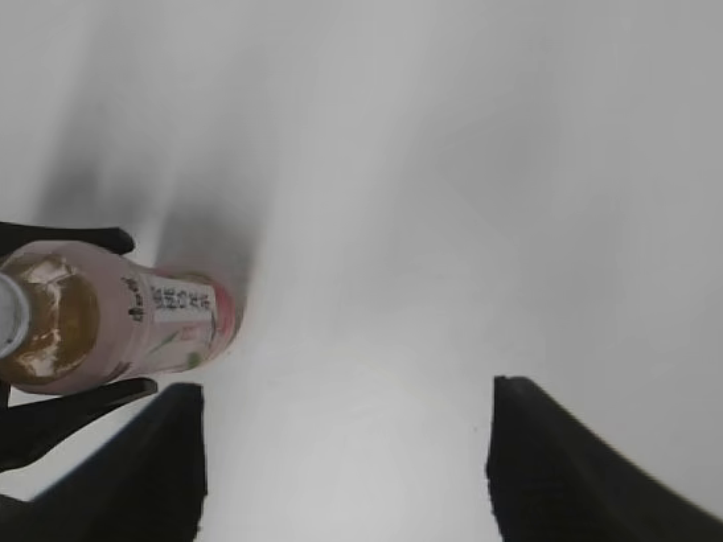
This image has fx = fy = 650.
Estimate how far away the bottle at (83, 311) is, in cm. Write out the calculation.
Actual size ≈ 5.8 cm
Endpoints: (83, 242), (83, 390)
Apparent size = 390 − 242 = 148 px
Depth = focal length × actual size / apparent size = 650 × 5.8 / 148 = 25.5 cm
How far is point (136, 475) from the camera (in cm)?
8.8
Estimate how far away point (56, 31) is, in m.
0.425
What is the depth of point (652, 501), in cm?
7.9
